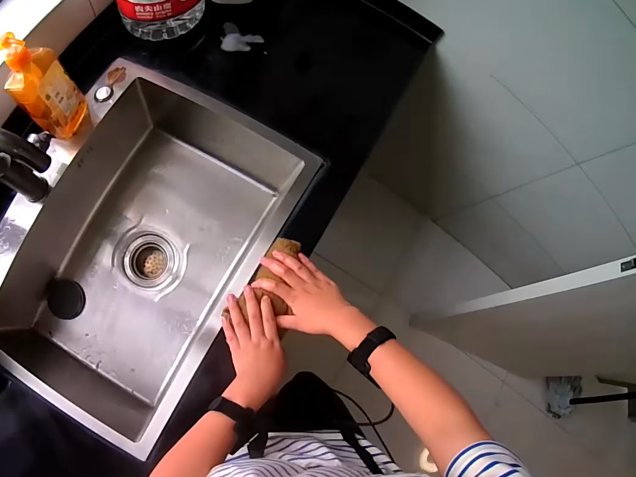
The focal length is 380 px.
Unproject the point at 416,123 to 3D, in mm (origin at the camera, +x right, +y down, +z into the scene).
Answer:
(294, -348, 1059)

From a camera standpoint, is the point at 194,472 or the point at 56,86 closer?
the point at 194,472

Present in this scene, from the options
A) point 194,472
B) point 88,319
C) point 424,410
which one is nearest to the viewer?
point 194,472

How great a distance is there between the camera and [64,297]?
65.9 cm

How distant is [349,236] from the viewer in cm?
151.3

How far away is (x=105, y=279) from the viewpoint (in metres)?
0.71

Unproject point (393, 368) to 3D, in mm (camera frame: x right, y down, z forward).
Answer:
(97, 158, 444)

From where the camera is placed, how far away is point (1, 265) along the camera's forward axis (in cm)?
48.6

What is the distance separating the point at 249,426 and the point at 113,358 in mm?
418

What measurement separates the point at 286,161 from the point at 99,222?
42.5cm

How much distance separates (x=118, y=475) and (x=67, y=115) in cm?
61.7

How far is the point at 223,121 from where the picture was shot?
26.27 inches

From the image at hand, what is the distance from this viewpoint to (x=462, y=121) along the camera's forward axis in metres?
0.96

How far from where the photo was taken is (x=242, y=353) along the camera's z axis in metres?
0.53

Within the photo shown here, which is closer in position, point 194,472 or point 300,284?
point 194,472

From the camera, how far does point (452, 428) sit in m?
0.36

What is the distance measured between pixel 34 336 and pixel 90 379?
180mm

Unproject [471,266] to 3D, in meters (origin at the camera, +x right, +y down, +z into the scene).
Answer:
(0.658, 0.093, 1.517)

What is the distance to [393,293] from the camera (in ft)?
4.92

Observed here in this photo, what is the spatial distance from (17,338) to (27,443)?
25.3 cm

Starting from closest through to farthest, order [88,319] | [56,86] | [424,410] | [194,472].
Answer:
[194,472]
[424,410]
[56,86]
[88,319]

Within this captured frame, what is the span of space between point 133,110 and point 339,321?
56.5cm
